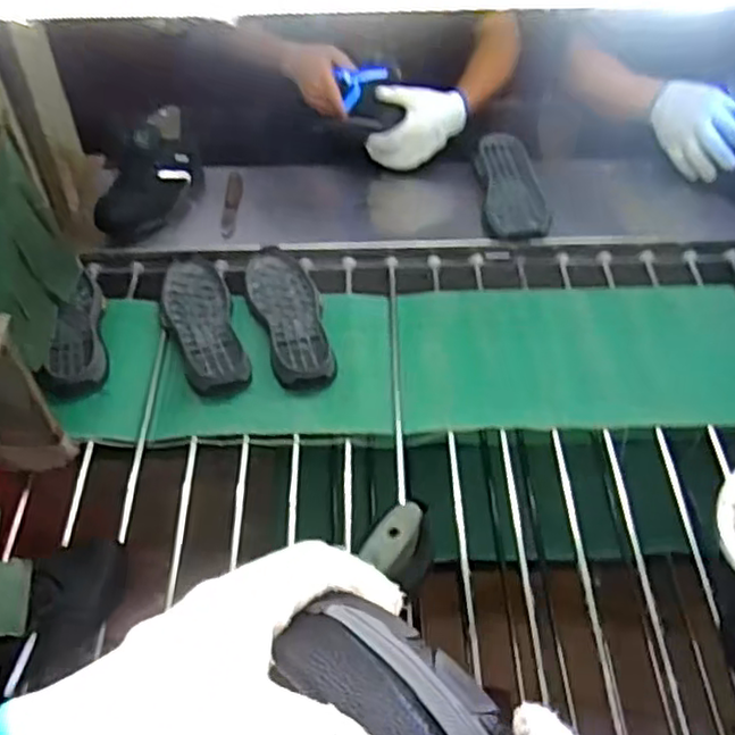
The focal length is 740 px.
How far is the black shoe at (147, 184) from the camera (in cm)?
122.9
